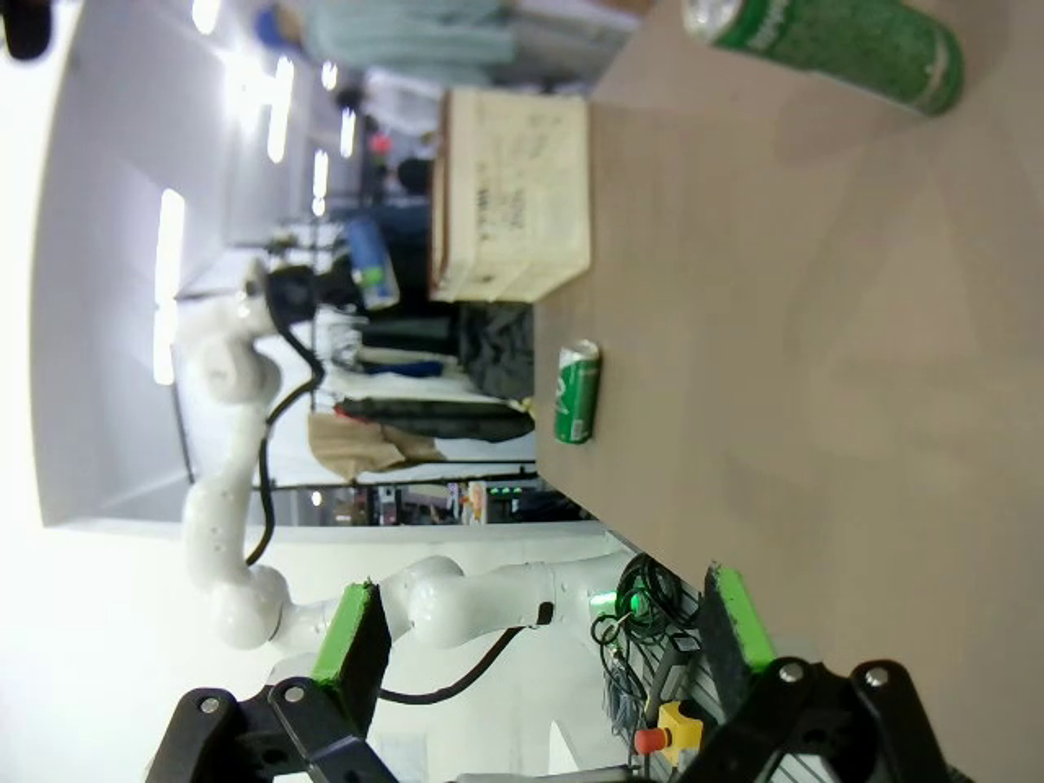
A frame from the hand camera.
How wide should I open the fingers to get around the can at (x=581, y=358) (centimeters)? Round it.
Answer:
5
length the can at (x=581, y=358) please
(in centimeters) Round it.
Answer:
14
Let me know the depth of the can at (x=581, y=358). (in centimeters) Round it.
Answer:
76
